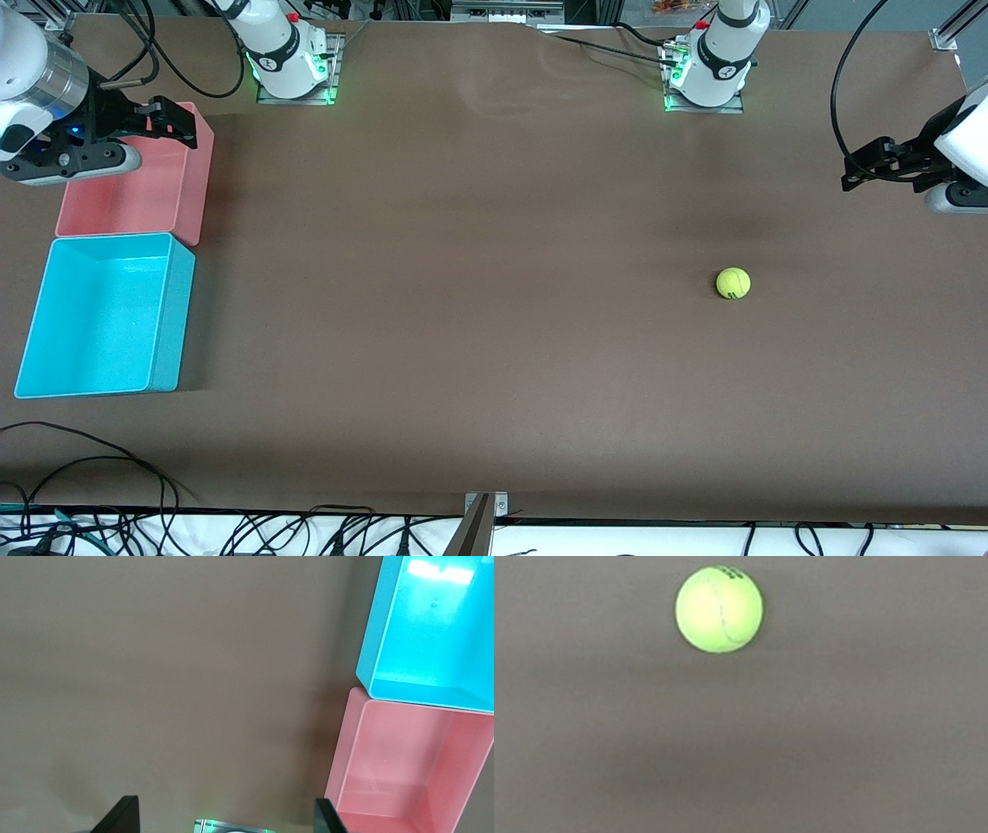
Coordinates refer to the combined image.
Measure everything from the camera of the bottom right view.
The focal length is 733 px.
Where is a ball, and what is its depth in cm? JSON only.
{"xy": [719, 608], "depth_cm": 53.2}
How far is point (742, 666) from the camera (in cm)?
59.9
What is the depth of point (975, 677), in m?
0.595
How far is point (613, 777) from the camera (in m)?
0.622
